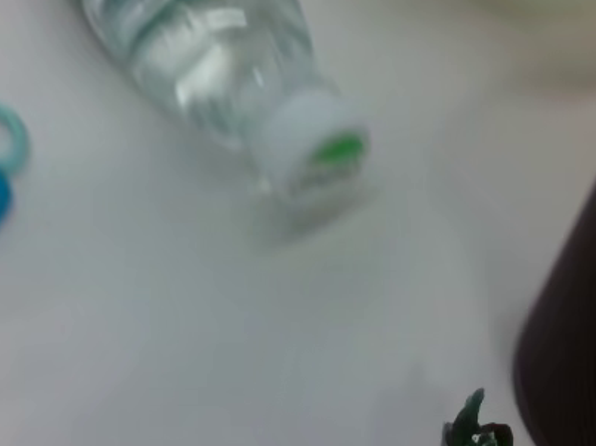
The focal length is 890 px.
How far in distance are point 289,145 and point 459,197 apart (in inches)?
2.79

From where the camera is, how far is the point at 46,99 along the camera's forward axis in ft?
1.002

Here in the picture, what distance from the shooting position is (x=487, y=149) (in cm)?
29.9

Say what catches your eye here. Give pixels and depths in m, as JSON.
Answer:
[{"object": "white table", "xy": [111, 377], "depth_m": 0.248}]

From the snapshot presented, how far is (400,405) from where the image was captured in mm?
248

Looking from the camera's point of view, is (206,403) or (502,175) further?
(502,175)

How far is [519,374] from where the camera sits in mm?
247

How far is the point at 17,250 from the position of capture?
271 mm

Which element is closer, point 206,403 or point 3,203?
point 206,403

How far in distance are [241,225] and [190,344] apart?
44 millimetres

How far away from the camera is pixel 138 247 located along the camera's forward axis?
0.273 meters

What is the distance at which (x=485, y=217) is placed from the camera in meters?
0.284

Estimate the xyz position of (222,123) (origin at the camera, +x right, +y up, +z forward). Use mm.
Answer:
(-22, 29, 257)

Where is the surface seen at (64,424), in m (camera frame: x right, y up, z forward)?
(-0.063, -0.055, 0.240)

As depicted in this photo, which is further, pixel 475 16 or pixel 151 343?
pixel 475 16

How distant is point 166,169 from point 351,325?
0.081m

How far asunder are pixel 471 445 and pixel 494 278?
0.071 metres

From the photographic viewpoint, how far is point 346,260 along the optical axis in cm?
27.3
